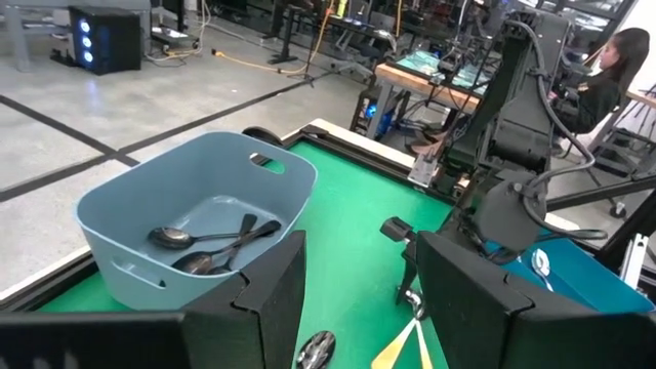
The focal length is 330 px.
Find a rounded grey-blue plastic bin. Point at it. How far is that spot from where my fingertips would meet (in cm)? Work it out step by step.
Where the fingertips would meet: at (362, 245), depth ≈ 11.0 cm
Rounded grey-blue plastic bin: at (192, 190), depth ≈ 49.7 cm
Ahead = object depth − fingertip depth = 49.7 − 11.0 = 38.7 cm
Right of the fingertips ≈ -21.9 cm
Down from the fingertips ≈ -1.5 cm
Straight-line distance = √(ahead² + right² + down²) = √(38.7² + (-21.9)² + (-1.5)²) = 44.5 cm
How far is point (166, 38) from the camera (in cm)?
355.7
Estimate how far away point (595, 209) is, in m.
3.19
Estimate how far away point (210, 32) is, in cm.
483.2
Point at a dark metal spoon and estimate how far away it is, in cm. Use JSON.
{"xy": [195, 262], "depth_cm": 41.1}
